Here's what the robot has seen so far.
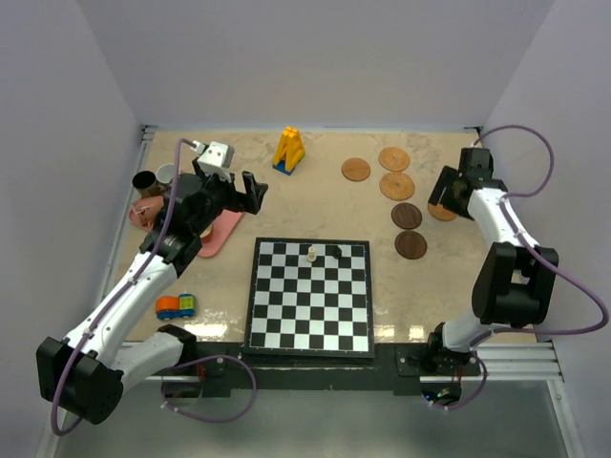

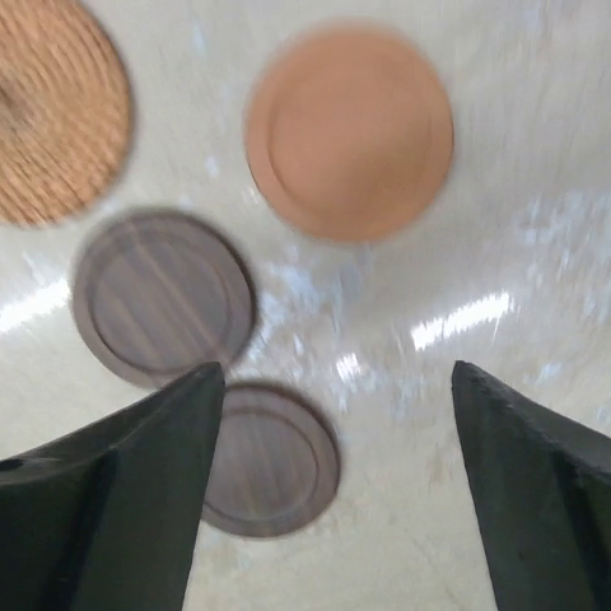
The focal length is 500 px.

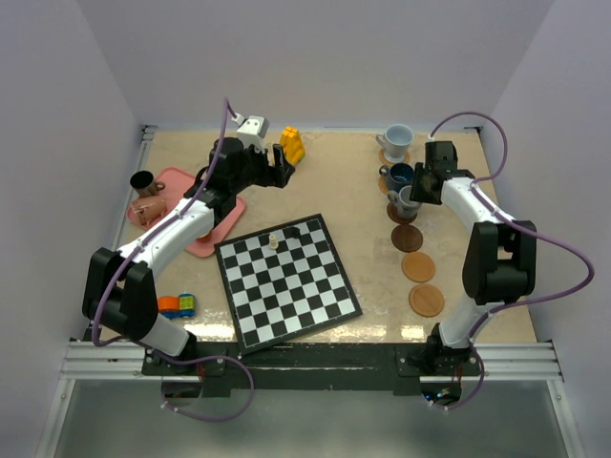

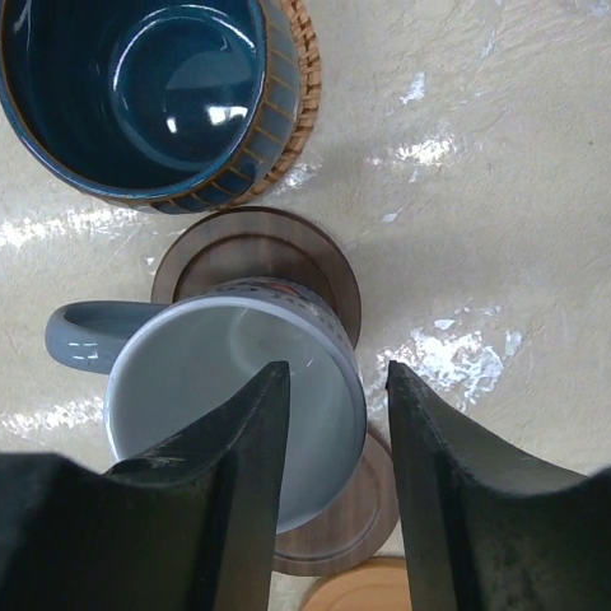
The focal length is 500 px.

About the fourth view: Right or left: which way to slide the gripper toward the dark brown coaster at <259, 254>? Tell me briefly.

Left for the dark brown coaster at <259, 254>.

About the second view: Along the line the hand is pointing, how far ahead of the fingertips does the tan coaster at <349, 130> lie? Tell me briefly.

4.7 inches.

